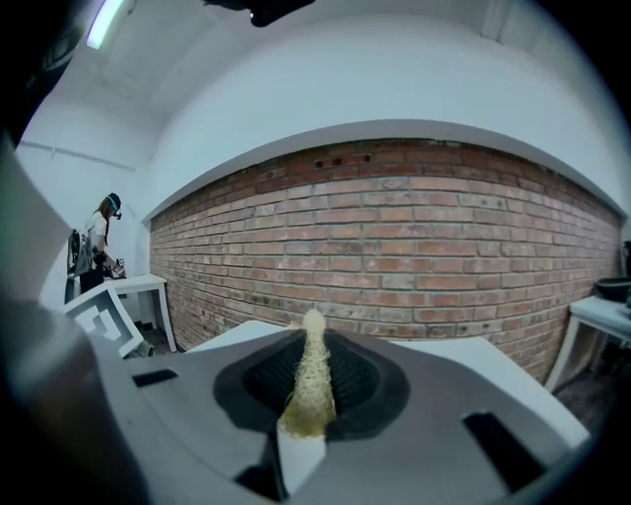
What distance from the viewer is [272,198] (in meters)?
0.64

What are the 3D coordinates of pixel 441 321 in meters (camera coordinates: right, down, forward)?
(0.442, 0.232, 0.411)

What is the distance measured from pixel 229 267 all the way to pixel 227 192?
0.43 m

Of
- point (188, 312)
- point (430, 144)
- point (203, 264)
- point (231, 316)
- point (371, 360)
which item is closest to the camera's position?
point (371, 360)

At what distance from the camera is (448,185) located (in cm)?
40.6

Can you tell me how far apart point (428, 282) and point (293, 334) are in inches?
20.46

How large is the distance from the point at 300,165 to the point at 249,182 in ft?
0.94

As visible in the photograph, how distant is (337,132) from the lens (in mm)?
434

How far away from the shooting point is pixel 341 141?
19.07 inches

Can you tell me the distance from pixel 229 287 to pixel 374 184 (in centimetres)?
83.1

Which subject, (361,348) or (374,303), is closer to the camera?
(361,348)

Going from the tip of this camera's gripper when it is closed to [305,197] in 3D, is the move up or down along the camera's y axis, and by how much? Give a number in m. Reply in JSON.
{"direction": "up", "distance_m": 0.288}

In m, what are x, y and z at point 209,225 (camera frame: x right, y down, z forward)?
(-0.652, -0.184, 0.793)

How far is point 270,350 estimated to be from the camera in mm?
72

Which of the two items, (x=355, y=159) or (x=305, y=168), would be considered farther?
(x=305, y=168)

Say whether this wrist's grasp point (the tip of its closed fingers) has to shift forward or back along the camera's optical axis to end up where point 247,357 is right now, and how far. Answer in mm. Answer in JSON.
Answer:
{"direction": "back", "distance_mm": 47}

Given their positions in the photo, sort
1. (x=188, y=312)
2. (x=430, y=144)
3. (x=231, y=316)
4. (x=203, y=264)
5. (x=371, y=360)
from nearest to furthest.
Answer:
(x=371, y=360) → (x=430, y=144) → (x=231, y=316) → (x=203, y=264) → (x=188, y=312)

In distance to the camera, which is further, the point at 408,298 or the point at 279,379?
the point at 408,298

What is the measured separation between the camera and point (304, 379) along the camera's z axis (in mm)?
87

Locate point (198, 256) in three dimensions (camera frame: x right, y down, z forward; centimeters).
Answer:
(-76.9, 1.0, 83.2)

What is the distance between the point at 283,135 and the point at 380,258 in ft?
1.88

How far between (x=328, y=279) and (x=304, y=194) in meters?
0.35

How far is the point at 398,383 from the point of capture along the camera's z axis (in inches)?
1.62

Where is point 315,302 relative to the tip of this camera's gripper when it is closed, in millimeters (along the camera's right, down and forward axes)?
(7, 128, 455)

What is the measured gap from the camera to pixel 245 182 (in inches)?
27.32

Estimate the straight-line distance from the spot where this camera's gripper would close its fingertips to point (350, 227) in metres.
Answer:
0.46

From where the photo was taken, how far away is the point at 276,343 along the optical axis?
84 mm
